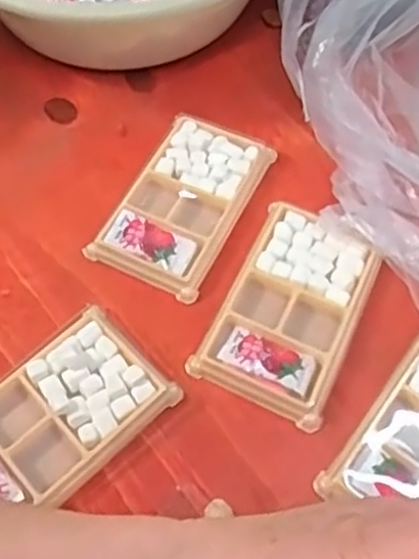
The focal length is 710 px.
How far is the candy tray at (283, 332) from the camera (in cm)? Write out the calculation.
Edges: (317, 217), (231, 392)
Actual span ≈ 12.0 cm
Apparent span = √((317 - 231)² + (392 - 217)²) = 195 px
Depth = focal length × actual span / apparent span = 710 × 12.0 / 195 = 43.7 cm
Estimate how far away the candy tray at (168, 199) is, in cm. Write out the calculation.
Edges: (223, 129), (138, 279)
Actual span ≈ 11.8 cm
Apparent span = √((223 - 138)² + (279 - 129)²) = 172 px
Depth = focal length × actual span / apparent span = 710 × 11.8 / 172 = 48.7 cm
